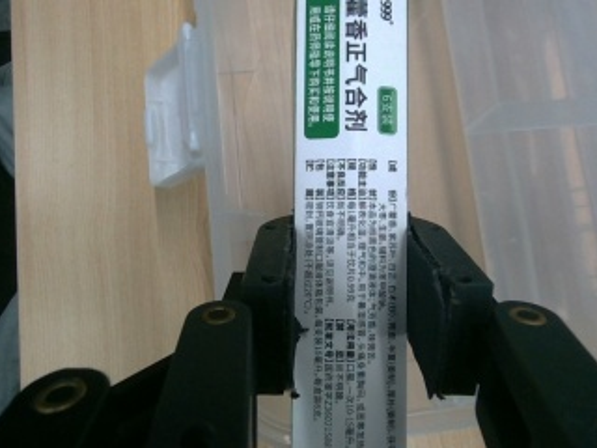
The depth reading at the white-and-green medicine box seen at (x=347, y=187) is 0.096m.
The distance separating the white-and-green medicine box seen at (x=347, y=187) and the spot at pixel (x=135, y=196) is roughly 0.214m.
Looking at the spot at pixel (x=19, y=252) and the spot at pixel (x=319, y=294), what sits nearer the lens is the spot at pixel (x=319, y=294).
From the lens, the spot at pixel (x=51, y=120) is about 0.277m away.
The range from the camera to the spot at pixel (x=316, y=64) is 0.098m.
